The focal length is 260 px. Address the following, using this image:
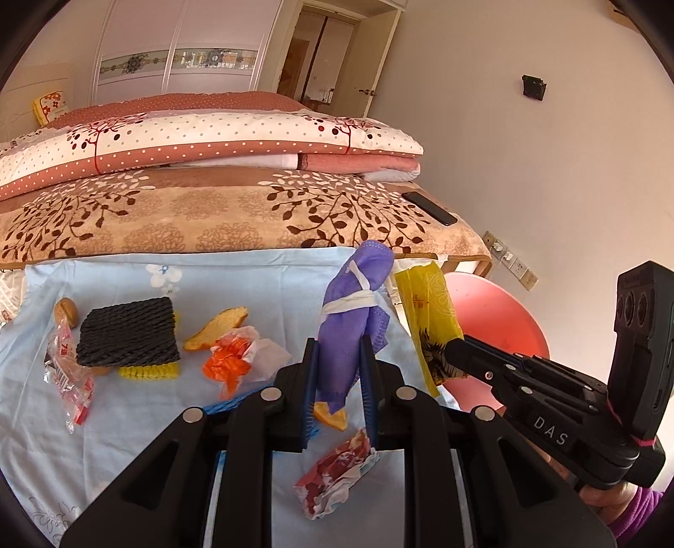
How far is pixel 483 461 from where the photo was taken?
0.155ft

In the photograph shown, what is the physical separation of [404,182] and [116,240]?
77.7 centimetres

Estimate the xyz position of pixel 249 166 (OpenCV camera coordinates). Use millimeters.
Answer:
(-205, -257, 534)

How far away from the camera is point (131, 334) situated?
162mm

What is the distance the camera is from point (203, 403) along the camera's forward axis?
0.176 m

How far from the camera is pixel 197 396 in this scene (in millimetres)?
179

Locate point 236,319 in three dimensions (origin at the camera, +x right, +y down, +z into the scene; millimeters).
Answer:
(-97, 39, 234)

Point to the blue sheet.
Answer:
(126, 421)

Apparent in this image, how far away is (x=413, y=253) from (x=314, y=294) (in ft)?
0.913

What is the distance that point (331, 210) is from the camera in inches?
18.63

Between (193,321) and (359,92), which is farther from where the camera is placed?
(359,92)

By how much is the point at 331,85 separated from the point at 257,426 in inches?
148.15

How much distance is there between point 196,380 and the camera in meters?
0.189

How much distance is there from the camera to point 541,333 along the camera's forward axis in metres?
0.310

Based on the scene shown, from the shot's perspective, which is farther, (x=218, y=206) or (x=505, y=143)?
(x=505, y=143)

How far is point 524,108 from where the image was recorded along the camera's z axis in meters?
0.928

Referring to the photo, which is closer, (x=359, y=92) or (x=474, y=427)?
(x=474, y=427)

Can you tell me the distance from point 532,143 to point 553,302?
33.51 inches
